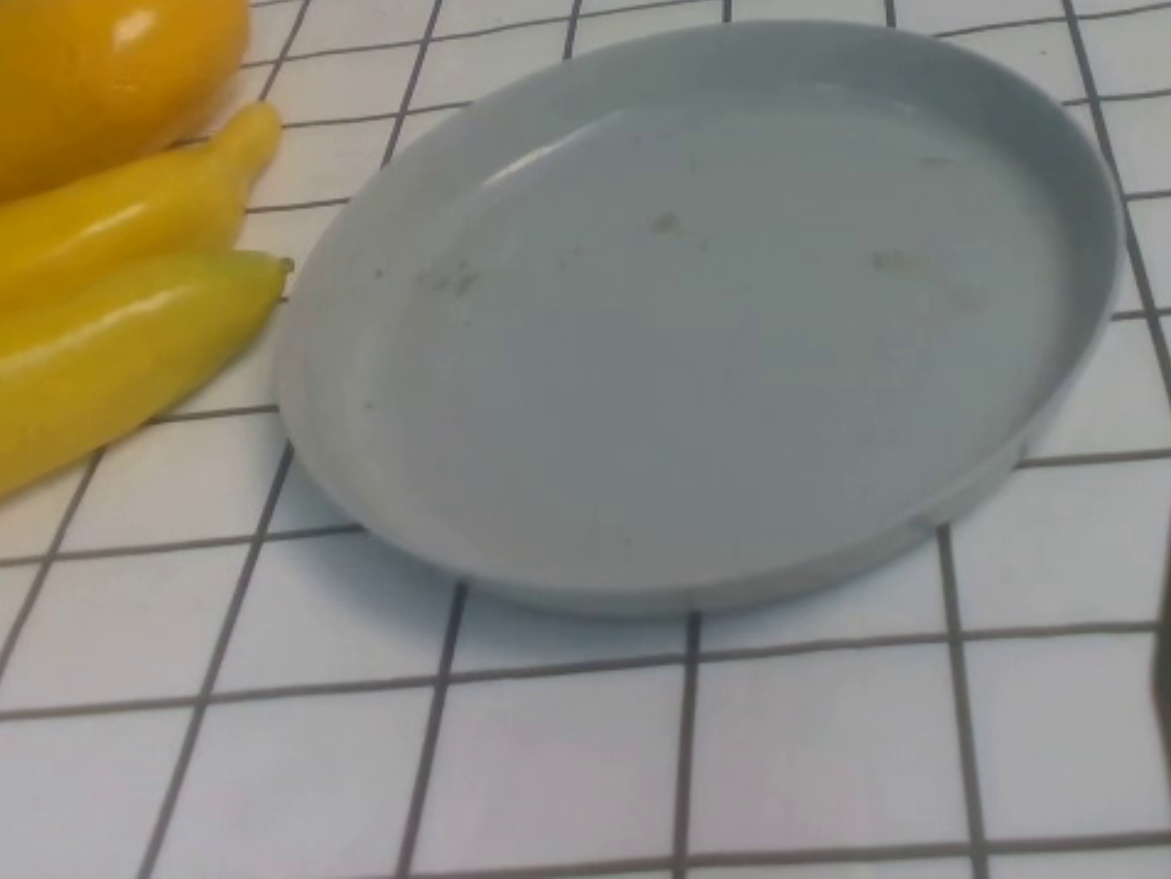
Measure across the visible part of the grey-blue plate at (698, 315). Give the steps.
Real size ≈ 19.1 cm
Edges: (283, 417), (1122, 221)
Apparent size = √((1122 − 283)² + (417 − 221)²) = 862 px
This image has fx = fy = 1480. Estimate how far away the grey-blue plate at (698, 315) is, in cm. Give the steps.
Distance from the camera = focal length × real size / apparent size = 1480 × 19.1 / 862 = 32.8 cm
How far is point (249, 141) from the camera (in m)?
0.432
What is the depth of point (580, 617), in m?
0.298
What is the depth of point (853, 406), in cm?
32.4
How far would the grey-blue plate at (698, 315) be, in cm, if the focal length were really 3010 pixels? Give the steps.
Distance from the camera = focal length × real size / apparent size = 3010 × 19.1 / 862 = 66.7 cm
